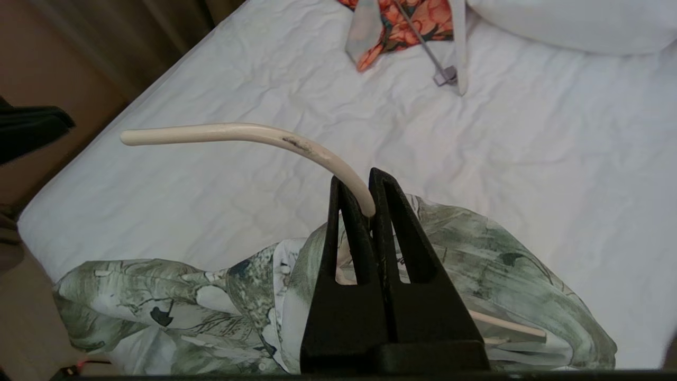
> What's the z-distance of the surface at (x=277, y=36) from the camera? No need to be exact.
3 ft
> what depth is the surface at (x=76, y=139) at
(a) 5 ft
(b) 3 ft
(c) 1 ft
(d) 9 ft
(a)
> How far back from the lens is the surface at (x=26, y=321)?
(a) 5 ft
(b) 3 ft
(a)
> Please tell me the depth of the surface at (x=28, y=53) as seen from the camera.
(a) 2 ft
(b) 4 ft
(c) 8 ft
(b)
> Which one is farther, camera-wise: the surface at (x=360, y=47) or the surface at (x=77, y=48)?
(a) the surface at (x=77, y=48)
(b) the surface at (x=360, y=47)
(a)
